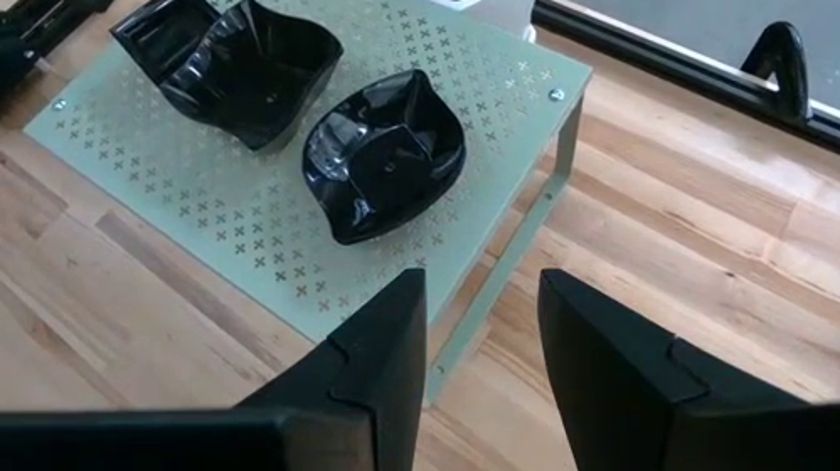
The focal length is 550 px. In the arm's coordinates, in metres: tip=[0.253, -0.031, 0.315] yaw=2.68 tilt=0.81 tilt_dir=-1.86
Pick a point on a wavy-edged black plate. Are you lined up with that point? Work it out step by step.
Wavy-edged black plate: at (384, 145)
Where the gripper would land if lowered straight down: (527, 404)
Error right in the picture ≈ -0.066 m
Error up in the picture ≈ 0.124 m
Picture right, in the arm's axes = (cos(yaw), sin(yaw)) = (cos(2.68), sin(2.68)) = (-0.895, 0.445)
Picture up, in the arm's axes = (-sin(yaw), cos(yaw)) = (-0.445, -0.895)
Move = error right × picture right + error up × picture up = -0.066 × (-0.895, 0.445) + 0.124 × (-0.445, -0.895) = (0.004, -0.140) m
New position = tip + move = (0.253, -0.031) + (0.004, -0.140) = (0.257, -0.171) m
Distance to move = √(0.004² + (-0.140)²) = 0.140 m
Lined up (within 0.02 m)? 0.140 ≥ 0.02, so no
